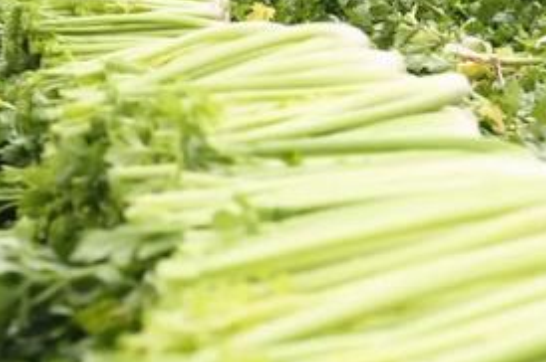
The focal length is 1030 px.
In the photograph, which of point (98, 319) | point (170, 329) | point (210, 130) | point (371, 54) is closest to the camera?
point (170, 329)

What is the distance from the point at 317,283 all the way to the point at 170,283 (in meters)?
0.25

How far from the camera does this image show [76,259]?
2030 millimetres

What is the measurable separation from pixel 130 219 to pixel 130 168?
0.18 metres

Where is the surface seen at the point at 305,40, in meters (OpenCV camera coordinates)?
(0.09, -0.40, 2.90)

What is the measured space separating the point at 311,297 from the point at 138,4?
7.98ft

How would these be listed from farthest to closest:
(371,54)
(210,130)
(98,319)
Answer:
(371,54), (210,130), (98,319)

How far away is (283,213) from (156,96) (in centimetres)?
62

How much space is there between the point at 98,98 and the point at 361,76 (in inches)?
26.7

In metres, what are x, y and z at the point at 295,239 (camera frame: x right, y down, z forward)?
(0.04, 0.10, 1.83)

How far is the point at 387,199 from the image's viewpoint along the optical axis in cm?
199

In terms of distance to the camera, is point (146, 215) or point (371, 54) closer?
point (146, 215)

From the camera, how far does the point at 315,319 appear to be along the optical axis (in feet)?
5.45

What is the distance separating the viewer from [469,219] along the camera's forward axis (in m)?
1.89

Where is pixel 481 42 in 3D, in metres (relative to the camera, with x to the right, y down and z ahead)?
(0.99, -0.66, 4.82)

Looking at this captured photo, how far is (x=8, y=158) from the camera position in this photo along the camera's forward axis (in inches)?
120

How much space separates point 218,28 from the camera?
3078mm

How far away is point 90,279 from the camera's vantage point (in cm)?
205

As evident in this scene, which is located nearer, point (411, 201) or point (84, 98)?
point (411, 201)

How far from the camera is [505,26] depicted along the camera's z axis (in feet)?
17.9

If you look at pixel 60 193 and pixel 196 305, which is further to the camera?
pixel 60 193

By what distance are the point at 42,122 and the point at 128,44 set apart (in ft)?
2.15

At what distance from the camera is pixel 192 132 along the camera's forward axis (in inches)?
87.0
